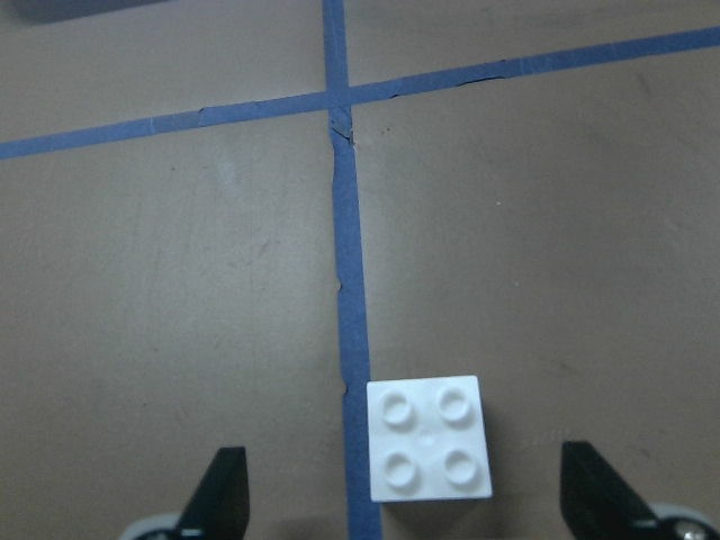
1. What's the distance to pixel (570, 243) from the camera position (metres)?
I'd say 0.181 metres.
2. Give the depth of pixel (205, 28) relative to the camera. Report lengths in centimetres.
That's 25.6 centimetres.
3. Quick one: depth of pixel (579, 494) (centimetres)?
Looks like 13.4 centimetres.
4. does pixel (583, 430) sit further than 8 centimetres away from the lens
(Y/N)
Y
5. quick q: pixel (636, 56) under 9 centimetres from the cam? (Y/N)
N
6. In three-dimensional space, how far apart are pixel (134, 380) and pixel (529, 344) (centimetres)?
About 13.7 centimetres apart.
